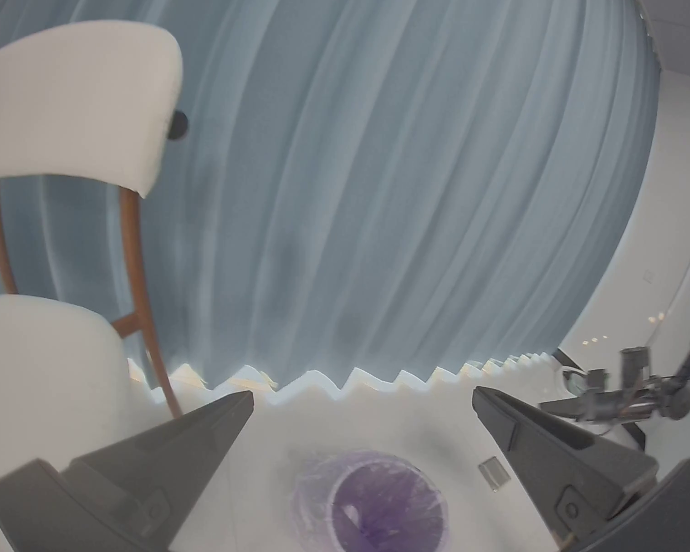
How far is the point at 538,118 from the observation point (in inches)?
18.86

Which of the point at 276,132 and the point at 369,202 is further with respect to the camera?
the point at 369,202

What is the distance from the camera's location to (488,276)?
2.355 feet

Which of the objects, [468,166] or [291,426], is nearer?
[468,166]

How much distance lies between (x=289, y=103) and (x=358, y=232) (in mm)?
334

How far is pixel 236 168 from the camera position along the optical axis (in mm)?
377

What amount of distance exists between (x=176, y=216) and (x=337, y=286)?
1.399ft

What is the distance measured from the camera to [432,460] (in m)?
0.617

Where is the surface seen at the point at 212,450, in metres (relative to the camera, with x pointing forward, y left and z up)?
(0.065, 0.047, -0.061)

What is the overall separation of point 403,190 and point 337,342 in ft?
1.600

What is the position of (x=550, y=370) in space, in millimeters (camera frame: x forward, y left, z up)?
(1324, -1539, -715)

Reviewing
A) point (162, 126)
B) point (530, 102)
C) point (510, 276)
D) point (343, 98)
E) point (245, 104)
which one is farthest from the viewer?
point (510, 276)

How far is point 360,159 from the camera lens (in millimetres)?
438

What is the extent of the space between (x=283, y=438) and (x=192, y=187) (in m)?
0.666

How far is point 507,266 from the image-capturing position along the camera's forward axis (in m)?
0.756

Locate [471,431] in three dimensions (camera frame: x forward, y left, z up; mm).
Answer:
(750, -493, -619)

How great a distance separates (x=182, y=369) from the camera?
60.1cm

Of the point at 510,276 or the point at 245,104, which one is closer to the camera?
the point at 245,104

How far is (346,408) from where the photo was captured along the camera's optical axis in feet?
2.436

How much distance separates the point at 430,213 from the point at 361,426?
2.221 feet

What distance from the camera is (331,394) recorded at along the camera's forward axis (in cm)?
78.0

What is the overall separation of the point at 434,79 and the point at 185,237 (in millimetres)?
649

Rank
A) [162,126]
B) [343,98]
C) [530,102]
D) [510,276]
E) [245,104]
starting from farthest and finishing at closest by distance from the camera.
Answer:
1. [510,276]
2. [530,102]
3. [343,98]
4. [245,104]
5. [162,126]
